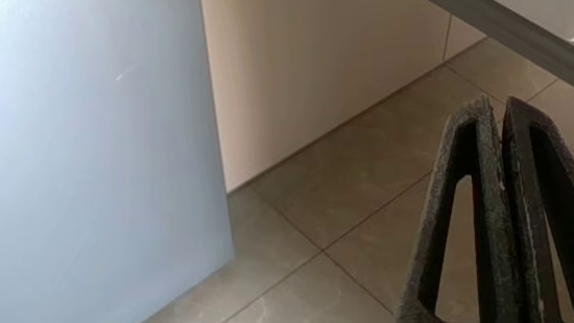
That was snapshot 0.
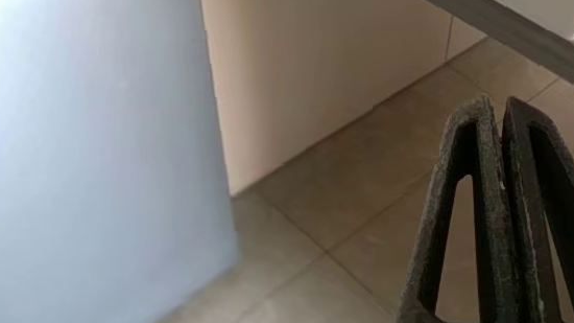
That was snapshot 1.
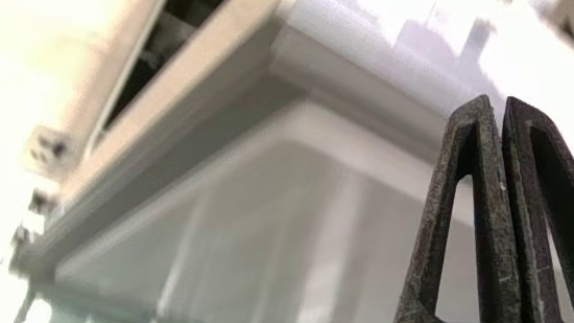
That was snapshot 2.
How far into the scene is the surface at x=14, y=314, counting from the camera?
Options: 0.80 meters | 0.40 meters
0.80 meters
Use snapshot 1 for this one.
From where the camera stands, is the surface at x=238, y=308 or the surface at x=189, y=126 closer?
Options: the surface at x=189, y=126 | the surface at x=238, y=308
the surface at x=189, y=126
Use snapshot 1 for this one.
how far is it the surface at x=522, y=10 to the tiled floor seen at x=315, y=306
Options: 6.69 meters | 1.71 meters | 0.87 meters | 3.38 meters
0.87 meters
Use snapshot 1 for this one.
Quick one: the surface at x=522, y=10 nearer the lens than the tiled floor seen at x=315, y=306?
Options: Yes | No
Yes
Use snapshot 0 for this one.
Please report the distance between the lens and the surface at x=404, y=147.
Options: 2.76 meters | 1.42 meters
1.42 meters
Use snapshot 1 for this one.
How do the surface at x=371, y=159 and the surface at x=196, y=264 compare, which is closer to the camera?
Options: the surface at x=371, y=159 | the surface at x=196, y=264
the surface at x=196, y=264
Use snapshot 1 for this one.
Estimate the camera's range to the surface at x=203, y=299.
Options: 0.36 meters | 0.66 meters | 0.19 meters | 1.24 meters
1.24 meters
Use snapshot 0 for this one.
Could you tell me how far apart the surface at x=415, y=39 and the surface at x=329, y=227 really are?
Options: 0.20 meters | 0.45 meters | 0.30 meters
0.45 meters
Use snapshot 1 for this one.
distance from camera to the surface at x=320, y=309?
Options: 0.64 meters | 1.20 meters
1.20 meters
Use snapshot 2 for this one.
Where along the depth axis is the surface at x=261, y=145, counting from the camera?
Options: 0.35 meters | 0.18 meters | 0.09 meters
0.35 meters
